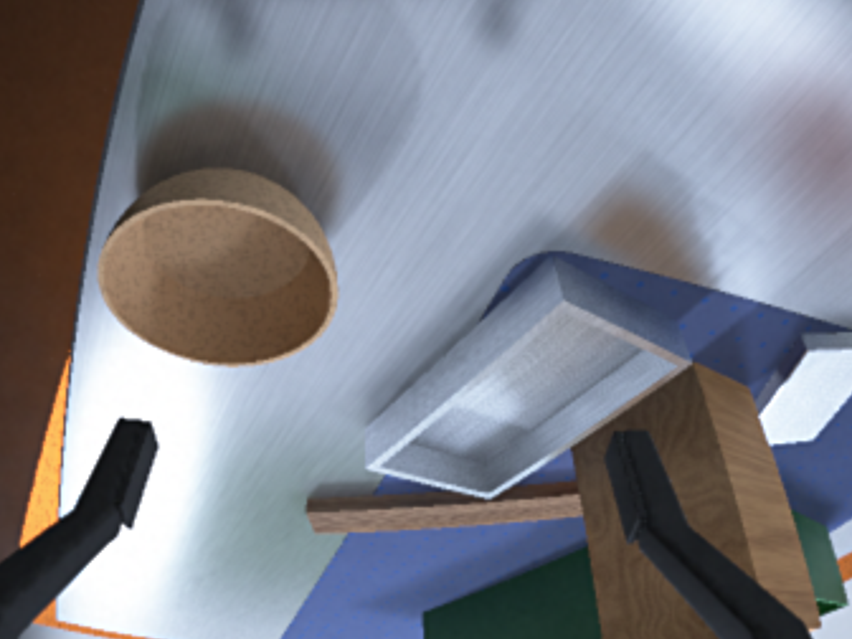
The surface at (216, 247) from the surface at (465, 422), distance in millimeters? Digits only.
146

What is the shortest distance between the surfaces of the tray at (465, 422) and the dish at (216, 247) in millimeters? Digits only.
64

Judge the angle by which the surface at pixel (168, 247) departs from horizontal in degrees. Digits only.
0

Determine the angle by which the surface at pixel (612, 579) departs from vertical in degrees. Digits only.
0

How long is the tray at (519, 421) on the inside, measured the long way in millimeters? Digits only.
124

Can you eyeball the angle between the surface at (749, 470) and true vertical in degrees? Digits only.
0

